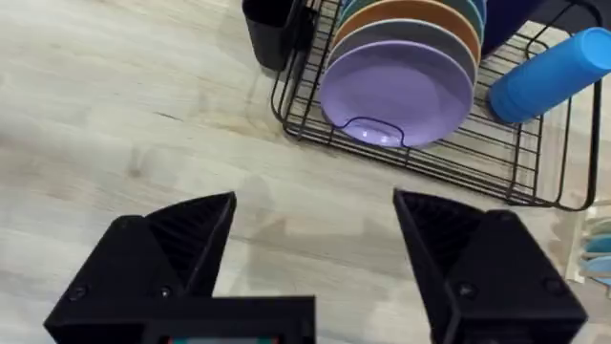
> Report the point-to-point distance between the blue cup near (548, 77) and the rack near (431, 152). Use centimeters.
Straight line: 16.5 centimetres.
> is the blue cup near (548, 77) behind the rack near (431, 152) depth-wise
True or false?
False
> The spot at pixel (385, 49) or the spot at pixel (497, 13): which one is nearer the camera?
The spot at pixel (385, 49) sits closer.
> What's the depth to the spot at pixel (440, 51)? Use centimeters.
34.3 centimetres from the camera.
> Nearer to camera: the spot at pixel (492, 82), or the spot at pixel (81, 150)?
The spot at pixel (81, 150) is the nearer one.
